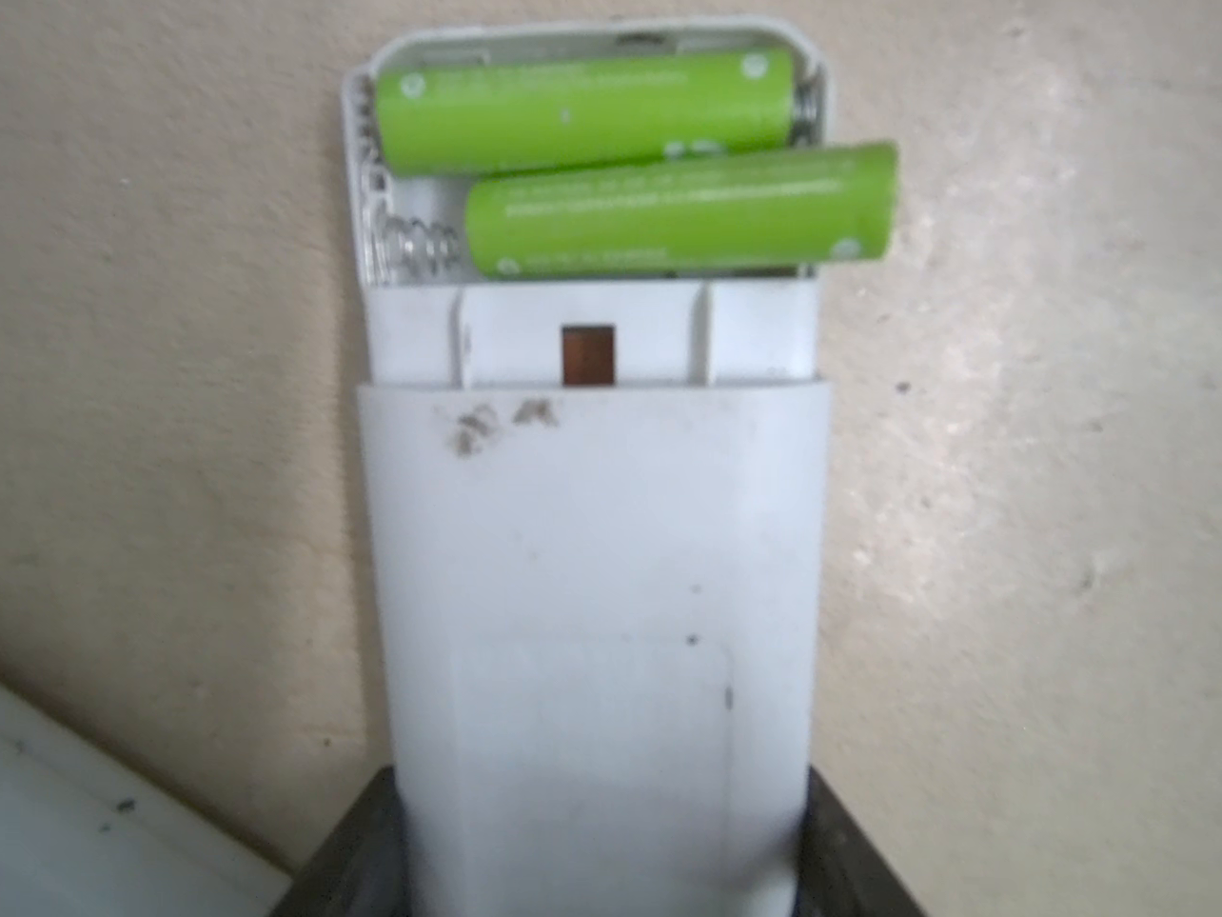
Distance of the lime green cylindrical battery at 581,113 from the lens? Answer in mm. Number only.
63
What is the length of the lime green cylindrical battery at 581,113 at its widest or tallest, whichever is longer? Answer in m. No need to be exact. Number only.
0.04
